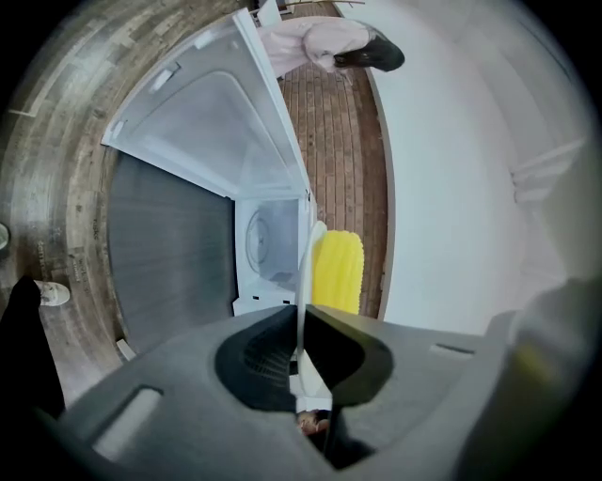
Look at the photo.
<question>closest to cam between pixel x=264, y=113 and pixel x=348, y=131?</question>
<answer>pixel x=264, y=113</answer>
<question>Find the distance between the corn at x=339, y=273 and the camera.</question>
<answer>approximately 128 mm</answer>
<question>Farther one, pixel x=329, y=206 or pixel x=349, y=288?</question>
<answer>pixel x=329, y=206</answer>
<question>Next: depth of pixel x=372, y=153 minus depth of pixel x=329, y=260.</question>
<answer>approximately 628 mm</answer>
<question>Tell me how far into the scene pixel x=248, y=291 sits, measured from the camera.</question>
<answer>approximately 430 mm</answer>
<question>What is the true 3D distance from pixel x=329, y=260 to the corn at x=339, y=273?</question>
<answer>approximately 15 mm</answer>
